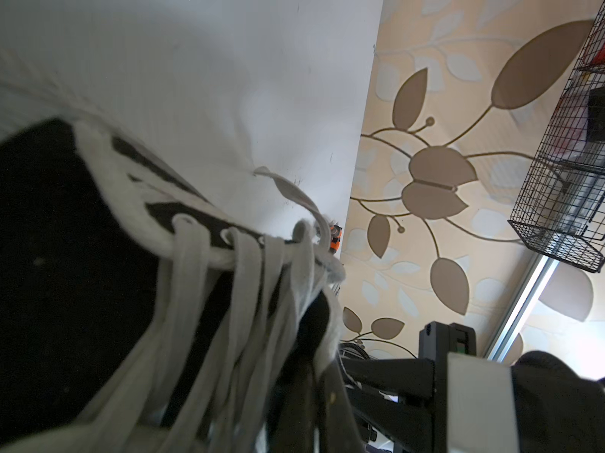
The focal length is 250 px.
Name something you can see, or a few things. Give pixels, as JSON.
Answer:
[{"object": "laces", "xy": [238, 298]}]

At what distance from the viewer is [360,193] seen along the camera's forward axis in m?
0.612

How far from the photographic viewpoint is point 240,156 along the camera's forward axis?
0.554 ft

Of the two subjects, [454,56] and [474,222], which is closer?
[454,56]

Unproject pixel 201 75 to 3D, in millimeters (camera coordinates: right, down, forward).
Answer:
(-48, -68, 124)

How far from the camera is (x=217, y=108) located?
139 mm

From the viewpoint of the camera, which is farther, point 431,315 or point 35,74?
point 431,315

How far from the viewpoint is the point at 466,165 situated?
1.626 ft

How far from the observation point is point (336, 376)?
8.1cm

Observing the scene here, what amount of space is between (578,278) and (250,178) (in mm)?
663

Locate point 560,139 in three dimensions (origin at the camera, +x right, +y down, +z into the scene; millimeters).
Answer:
(385, -122, 353)

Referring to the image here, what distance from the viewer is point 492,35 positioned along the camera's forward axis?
0.415 metres

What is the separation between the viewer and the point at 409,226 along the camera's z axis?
58.8 centimetres

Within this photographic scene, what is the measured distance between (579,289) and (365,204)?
0.457m

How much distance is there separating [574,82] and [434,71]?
205mm

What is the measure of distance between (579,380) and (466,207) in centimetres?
48.4

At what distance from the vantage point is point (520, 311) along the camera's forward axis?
52.1cm

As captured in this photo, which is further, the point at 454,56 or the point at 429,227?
the point at 429,227
